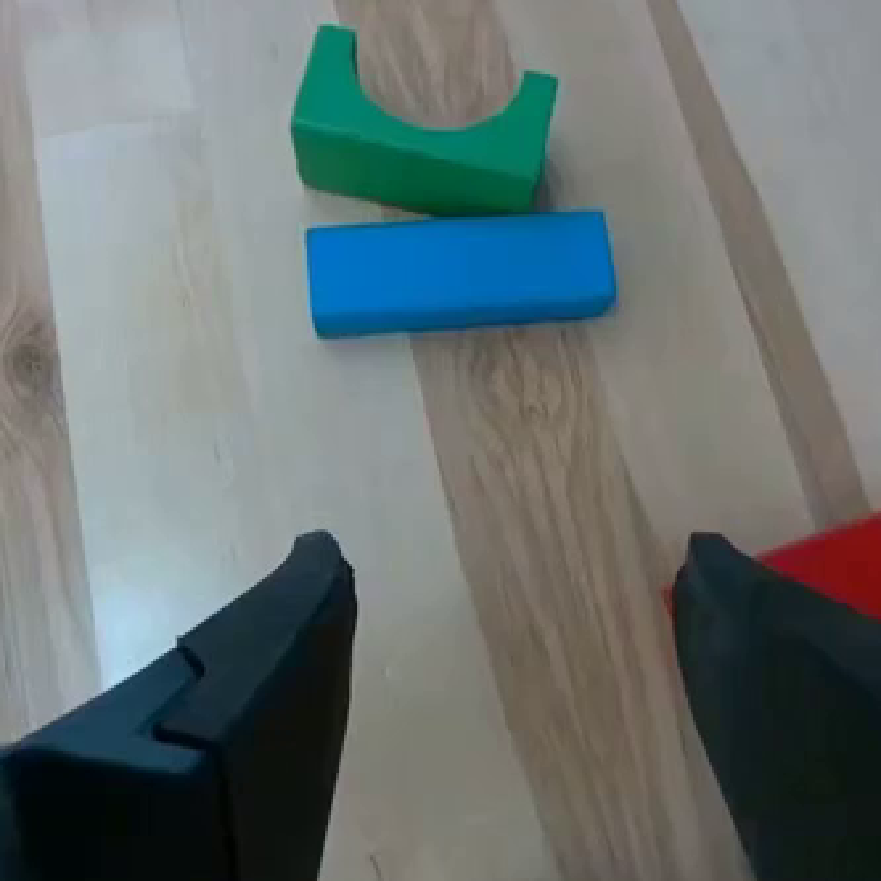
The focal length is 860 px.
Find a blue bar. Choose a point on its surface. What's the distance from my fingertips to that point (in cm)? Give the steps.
Where the fingertips would meet: pixel (511, 581), depth: about 11.0 cm
Blue bar: pixel (514, 268), depth: about 21.0 cm
Forward = object depth - fingertip depth = 21.0 - 11.0 = 10.0 cm
Right of the fingertips: about 1.0 cm
Down from the fingertips: about -5.9 cm
Straight-line distance = sqrt(forward^2 + right^2 + down^2) = sqrt(10.0^2 + 1.0^2 + (-5.9)^2) = 11.7 cm
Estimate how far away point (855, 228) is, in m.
0.237
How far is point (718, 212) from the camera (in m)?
0.235
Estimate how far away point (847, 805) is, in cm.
6.8
